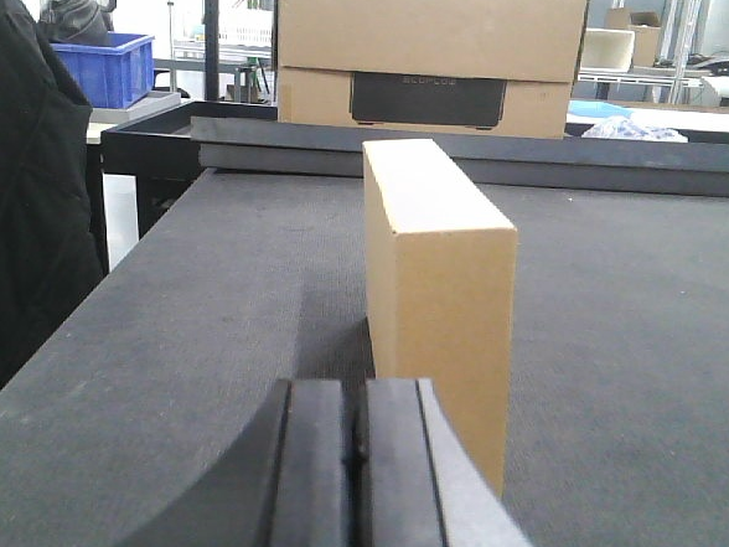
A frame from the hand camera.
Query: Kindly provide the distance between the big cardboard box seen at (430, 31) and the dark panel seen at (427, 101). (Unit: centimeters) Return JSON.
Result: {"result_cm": 9.9}
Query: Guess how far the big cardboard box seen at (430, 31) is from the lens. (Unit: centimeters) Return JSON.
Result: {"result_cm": 88.1}
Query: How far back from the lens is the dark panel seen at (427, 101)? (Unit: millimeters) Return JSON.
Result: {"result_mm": 927}
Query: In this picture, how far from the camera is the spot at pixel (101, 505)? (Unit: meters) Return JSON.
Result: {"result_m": 0.303}
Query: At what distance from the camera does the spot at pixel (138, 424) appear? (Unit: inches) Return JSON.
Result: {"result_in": 14.3}
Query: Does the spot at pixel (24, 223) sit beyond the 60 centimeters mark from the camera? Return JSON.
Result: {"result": true}
